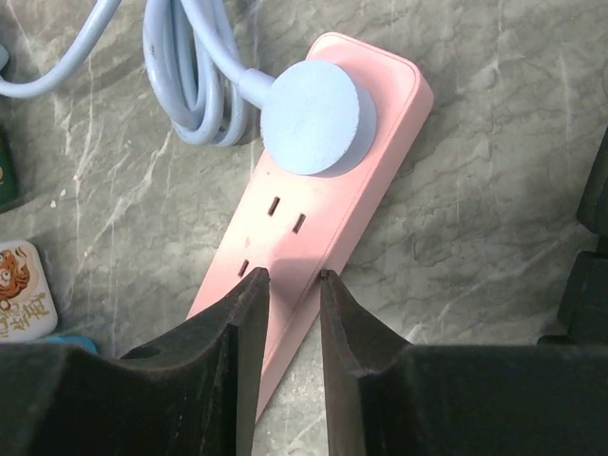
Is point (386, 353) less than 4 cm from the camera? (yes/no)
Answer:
No.
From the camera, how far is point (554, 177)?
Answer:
14.7 cm.
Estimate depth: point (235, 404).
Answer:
8.3 cm.
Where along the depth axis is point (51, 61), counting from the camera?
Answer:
22.5 cm.
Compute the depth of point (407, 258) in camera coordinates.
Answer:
16.8 cm.
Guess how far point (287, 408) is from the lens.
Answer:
19.5 cm.
